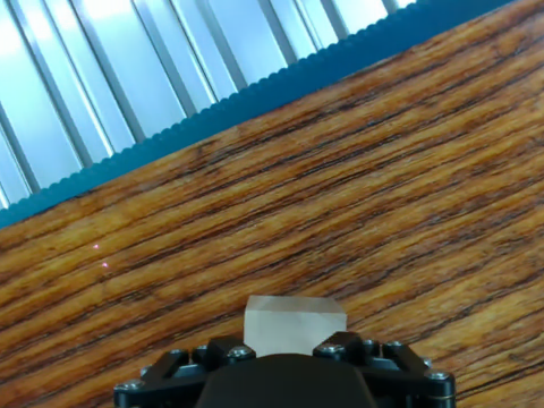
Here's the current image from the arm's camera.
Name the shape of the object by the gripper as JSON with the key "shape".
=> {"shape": "cube"}
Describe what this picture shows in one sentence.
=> A black gripper is at a pale block on a brown wood-grain surface, with a blue scalloped edge and shiny silvery ridged panels at the top left.
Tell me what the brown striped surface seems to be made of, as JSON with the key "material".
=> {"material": "wood"}
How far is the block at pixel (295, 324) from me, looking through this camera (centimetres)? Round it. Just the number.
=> 26
